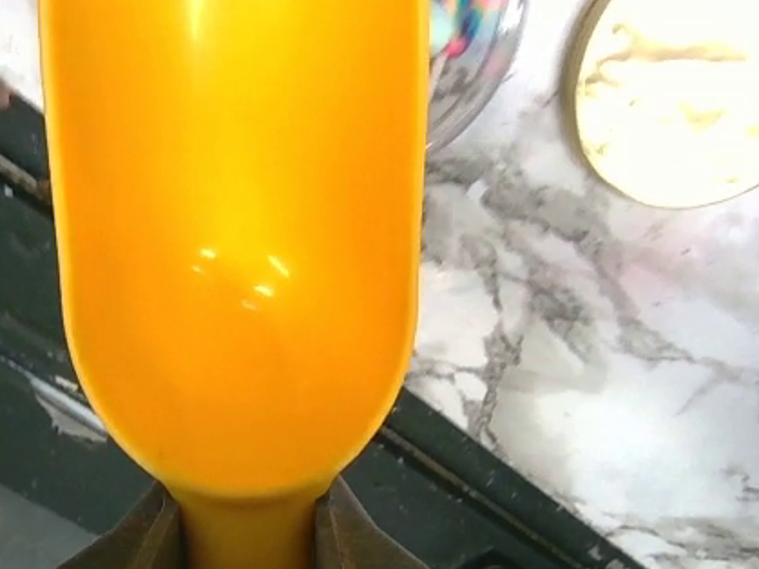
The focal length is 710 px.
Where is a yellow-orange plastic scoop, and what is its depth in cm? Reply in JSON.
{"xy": [234, 95], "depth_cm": 10.1}
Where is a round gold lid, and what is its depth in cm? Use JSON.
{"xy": [712, 60], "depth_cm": 21.5}
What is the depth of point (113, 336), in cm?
11.3
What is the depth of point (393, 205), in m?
0.11
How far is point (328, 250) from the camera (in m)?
0.11
